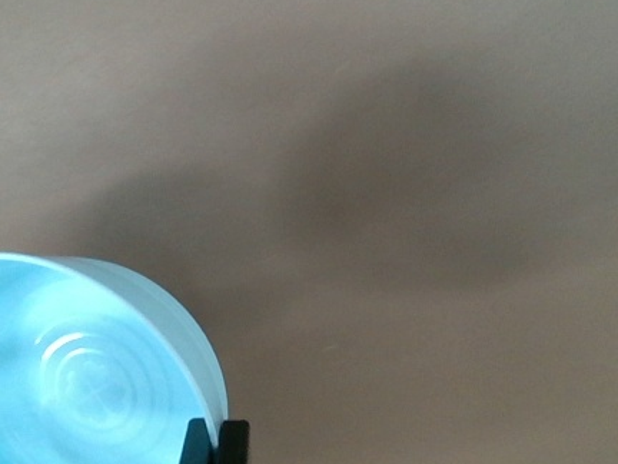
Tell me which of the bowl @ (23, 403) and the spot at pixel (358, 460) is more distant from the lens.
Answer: spot at pixel (358, 460)
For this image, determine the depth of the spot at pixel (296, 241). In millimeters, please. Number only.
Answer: 317
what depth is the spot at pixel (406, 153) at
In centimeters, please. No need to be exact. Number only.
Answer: 29
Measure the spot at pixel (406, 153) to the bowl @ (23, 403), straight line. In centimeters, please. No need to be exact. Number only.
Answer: 21
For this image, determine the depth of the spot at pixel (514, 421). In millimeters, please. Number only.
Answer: 342
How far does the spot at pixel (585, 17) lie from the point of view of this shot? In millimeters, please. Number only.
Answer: 252
